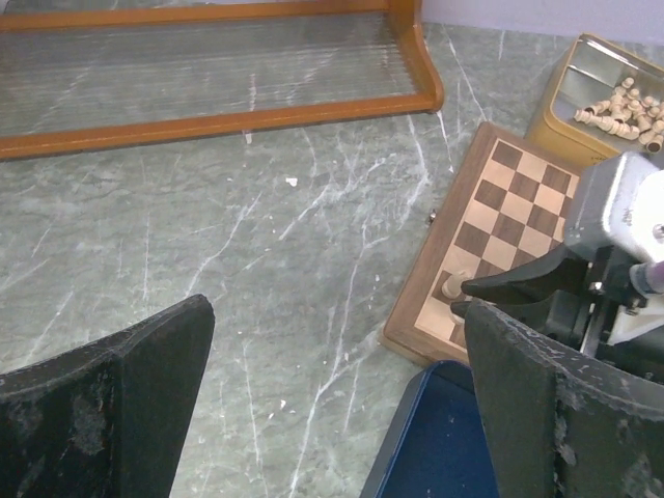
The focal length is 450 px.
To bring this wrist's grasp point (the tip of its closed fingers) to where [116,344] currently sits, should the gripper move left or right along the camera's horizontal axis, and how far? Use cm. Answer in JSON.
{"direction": "left", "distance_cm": 5.0}

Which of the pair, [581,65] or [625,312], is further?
[581,65]

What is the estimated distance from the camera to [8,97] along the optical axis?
1.570 feet

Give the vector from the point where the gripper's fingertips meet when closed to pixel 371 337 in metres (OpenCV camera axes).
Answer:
(0.035, 0.063, 0.259)

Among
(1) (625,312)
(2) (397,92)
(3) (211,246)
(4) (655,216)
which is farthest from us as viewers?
(2) (397,92)

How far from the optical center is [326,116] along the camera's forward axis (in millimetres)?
490

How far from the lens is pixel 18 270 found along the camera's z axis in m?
0.402

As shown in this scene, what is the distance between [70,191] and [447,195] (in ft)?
1.217

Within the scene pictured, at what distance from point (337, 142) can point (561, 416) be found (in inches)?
17.78

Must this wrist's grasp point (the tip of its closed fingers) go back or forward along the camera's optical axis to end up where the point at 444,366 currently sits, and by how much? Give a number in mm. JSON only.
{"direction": "forward", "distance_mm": 216}

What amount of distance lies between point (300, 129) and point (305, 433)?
12.49 inches

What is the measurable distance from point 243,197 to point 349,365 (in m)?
0.197

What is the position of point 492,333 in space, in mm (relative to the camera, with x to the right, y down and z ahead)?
(43, 23, 118)

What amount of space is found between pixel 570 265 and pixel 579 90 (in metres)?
0.462

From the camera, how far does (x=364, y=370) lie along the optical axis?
39.4 cm

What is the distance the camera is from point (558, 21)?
2.054 ft

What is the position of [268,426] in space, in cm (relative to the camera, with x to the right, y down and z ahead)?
(-5.1, 14.5, 36.6)

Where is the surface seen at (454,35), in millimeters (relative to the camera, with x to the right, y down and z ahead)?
(170, -294, 608)

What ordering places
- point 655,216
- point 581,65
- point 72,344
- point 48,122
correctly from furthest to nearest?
1. point 581,65
2. point 48,122
3. point 72,344
4. point 655,216

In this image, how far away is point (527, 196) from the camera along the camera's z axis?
46.8cm

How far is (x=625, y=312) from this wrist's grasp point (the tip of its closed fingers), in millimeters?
134

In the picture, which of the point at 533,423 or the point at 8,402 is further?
the point at 533,423

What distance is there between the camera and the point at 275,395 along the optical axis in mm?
378

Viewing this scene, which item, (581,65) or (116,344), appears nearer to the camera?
(116,344)

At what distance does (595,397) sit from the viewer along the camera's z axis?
0.224ft

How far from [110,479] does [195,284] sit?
33.2 cm

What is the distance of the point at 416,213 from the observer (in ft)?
1.553
